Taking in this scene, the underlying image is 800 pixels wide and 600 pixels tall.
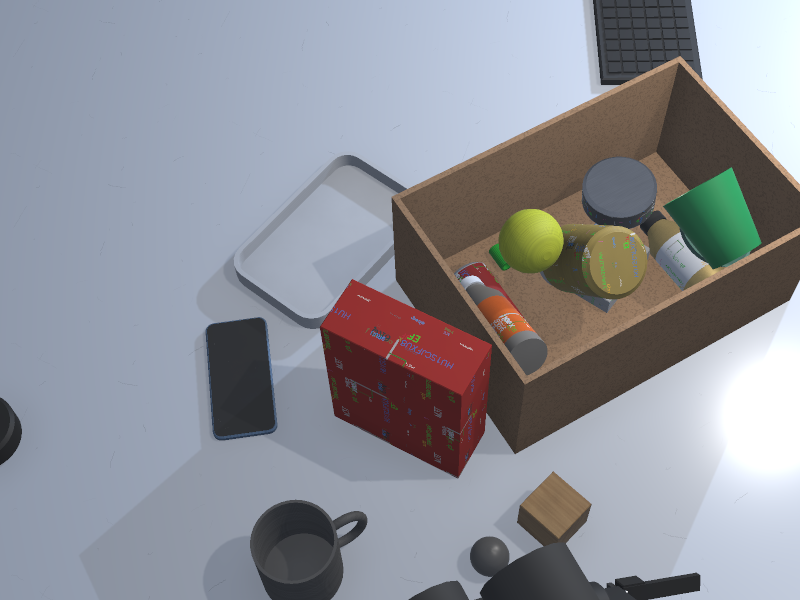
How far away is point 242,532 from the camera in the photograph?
1.295m

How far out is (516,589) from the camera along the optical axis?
0.838m

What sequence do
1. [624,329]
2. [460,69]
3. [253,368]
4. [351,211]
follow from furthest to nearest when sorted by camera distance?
[460,69]
[351,211]
[253,368]
[624,329]

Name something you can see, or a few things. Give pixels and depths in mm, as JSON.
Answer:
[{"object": "ball", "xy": [489, 556], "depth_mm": 1234}, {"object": "mug", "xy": [301, 550], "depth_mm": 1279}]

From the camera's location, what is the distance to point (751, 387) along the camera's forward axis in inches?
53.80

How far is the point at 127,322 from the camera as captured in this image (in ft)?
4.689

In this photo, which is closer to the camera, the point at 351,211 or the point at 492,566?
the point at 492,566

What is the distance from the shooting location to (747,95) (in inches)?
62.14

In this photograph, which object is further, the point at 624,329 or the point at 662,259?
the point at 662,259

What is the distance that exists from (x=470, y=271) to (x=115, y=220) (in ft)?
1.477

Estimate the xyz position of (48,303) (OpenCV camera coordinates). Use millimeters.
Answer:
(-416, 4, 1445)

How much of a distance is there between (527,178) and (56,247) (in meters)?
0.575

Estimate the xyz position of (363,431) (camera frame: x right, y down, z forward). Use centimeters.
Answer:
(-4.0, 14.5, 135.1)

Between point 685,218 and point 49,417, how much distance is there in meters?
0.733

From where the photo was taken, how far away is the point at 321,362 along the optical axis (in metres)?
1.396

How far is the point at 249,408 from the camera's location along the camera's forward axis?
1.360 m

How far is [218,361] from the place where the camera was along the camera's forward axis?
1.391 meters

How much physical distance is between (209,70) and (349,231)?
12.78 inches
